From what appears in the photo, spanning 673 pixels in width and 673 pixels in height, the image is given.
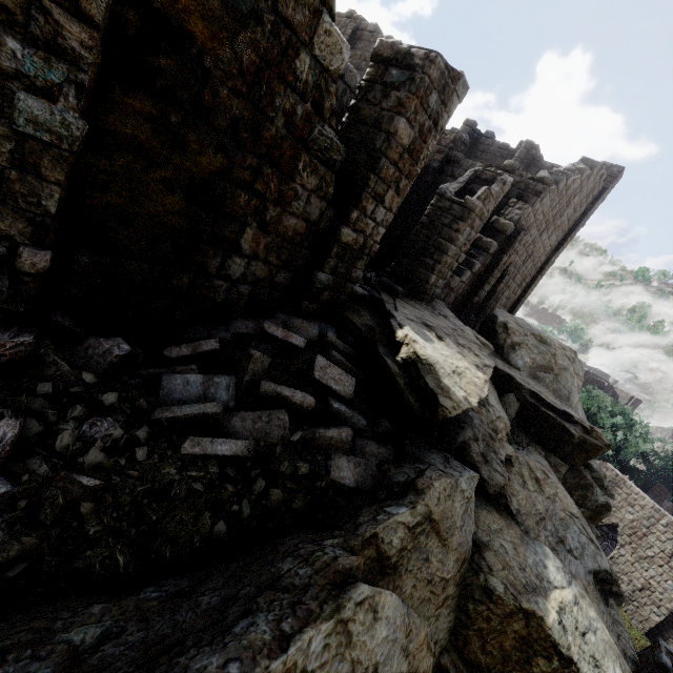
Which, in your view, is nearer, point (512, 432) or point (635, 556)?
point (512, 432)

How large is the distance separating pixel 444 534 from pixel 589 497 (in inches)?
504

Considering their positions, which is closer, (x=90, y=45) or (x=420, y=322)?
(x=90, y=45)

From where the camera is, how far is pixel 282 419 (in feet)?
15.4

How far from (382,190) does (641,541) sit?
30025mm

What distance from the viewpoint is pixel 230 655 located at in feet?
7.51

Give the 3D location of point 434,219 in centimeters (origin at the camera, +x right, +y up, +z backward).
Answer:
(294, 351, -1007)

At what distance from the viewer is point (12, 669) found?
7.30ft

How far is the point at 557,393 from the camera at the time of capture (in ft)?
50.5

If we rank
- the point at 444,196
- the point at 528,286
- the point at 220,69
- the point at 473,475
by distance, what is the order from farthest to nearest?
the point at 528,286 > the point at 444,196 > the point at 473,475 > the point at 220,69

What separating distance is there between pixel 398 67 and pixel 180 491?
7177 mm

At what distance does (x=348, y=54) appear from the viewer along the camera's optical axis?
4.71 meters

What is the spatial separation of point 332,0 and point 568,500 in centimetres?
1210

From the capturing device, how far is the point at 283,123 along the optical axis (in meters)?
4.66

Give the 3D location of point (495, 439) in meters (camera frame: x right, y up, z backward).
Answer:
(3.83, -2.46, -8.09)

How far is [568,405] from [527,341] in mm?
3912

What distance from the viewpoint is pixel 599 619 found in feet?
19.6

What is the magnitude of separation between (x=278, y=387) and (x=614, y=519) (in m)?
30.8

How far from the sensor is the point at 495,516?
6688 millimetres

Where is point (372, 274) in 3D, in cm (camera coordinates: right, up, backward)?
(124, 211, -1155)

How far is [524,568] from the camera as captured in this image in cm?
579

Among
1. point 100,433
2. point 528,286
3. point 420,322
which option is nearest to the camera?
point 100,433
